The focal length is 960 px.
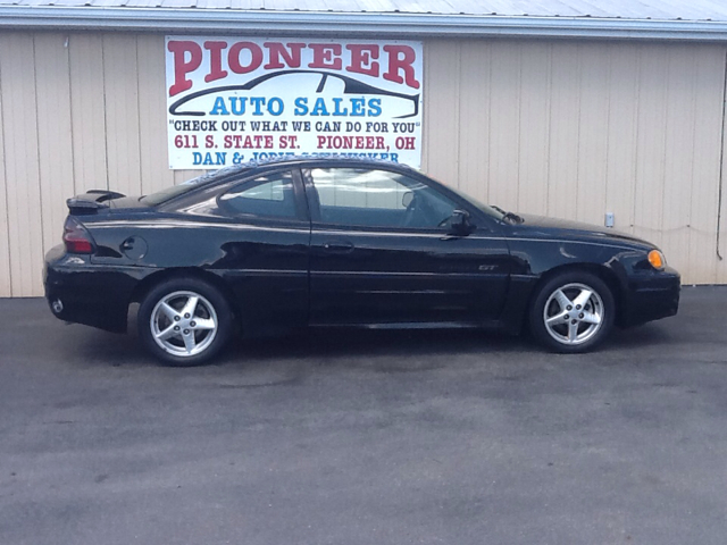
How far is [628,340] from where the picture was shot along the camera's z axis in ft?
26.0

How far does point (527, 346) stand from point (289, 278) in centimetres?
204

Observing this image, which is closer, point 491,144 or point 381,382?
point 381,382

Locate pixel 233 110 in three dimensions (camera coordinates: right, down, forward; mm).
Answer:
(-1272, -1583, 9367)

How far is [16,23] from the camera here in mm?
8797

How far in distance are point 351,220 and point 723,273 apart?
5.11m

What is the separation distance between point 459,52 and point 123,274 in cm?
452

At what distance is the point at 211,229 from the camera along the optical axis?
270 inches

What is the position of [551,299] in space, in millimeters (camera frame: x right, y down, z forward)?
(1416, 201, 7215)

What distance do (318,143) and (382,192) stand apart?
2.51 meters

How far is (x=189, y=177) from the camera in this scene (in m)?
9.48

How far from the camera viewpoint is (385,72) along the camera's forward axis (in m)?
9.50

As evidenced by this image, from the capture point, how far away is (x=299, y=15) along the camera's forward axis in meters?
8.94

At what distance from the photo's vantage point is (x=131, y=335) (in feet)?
26.2

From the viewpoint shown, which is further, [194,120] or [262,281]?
[194,120]

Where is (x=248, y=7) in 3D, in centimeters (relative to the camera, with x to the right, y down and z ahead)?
(-109, -250, 903)

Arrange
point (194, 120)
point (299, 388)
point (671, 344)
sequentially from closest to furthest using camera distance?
point (299, 388) → point (671, 344) → point (194, 120)

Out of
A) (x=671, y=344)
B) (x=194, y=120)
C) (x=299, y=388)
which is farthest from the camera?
(x=194, y=120)

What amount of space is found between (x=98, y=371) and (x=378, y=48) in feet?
14.6

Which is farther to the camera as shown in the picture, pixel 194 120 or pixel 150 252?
pixel 194 120

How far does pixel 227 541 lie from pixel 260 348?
350 centimetres

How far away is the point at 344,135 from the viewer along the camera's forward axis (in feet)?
31.3

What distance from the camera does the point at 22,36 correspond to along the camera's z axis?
9109mm
